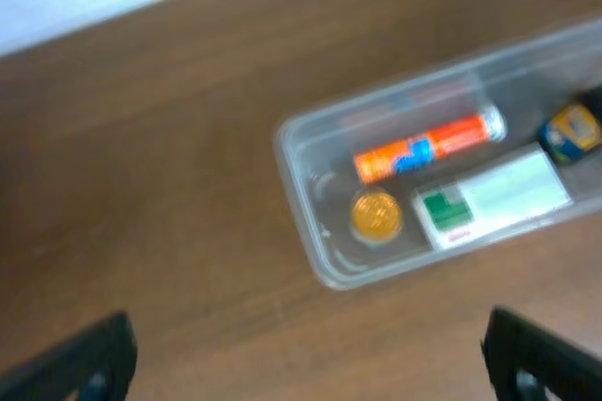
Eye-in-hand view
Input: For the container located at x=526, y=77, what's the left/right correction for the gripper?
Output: Approximately 19.2 centimetres to the right.
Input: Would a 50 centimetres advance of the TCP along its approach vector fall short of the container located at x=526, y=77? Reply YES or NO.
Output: NO.
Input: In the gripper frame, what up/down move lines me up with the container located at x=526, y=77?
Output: The gripper should go 3.0 centimetres up.
